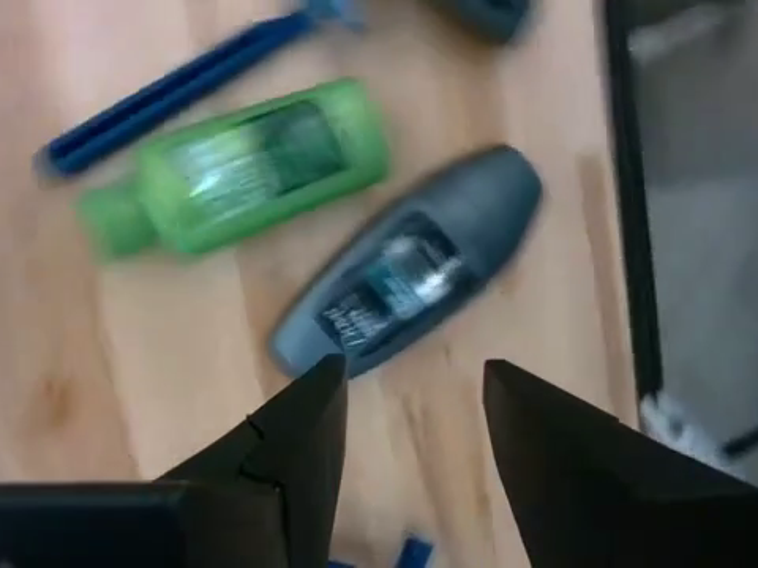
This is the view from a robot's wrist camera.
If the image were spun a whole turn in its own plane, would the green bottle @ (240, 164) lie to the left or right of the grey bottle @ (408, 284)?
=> left
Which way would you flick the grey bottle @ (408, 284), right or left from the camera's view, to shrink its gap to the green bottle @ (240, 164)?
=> left
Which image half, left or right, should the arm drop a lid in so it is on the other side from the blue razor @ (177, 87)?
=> right
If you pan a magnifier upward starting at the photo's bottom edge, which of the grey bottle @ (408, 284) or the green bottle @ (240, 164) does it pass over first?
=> the grey bottle
